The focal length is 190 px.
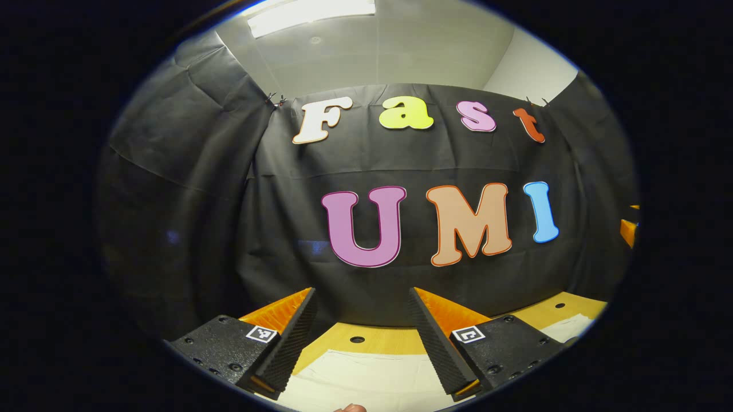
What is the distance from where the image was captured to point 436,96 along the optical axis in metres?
0.661

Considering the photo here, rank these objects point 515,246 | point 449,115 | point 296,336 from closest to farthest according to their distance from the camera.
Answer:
point 296,336 < point 515,246 < point 449,115

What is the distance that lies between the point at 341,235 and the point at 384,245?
15.6 centimetres

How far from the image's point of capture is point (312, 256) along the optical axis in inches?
25.75

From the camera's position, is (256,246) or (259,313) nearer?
(259,313)

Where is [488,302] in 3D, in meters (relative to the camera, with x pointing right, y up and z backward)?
(0.474, -0.403, -0.499)

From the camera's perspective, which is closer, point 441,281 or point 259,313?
point 259,313

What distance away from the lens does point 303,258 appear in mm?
663

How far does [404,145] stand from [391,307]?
2.284ft

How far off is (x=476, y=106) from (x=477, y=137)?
22.5cm

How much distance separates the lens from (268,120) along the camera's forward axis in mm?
861

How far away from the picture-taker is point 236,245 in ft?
2.230

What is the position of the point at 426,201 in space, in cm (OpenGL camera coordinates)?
(20.6, 3.2, -58.9)

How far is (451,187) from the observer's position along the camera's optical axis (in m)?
0.576

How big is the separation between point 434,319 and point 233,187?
890 mm

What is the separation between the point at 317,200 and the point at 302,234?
0.527ft

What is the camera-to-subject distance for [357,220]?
2.080ft

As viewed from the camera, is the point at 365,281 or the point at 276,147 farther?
the point at 276,147

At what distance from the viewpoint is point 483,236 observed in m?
0.537

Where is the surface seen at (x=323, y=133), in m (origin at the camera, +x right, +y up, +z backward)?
(-0.186, 0.398, -0.751)

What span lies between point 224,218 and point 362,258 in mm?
611

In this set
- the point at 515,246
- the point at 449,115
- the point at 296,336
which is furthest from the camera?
the point at 449,115

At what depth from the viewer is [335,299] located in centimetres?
63.1
